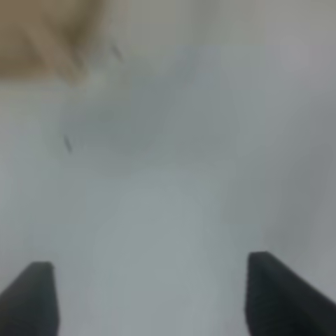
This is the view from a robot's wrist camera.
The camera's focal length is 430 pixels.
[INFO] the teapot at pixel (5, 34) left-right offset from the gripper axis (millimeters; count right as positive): -66
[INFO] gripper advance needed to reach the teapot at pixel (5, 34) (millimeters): 140
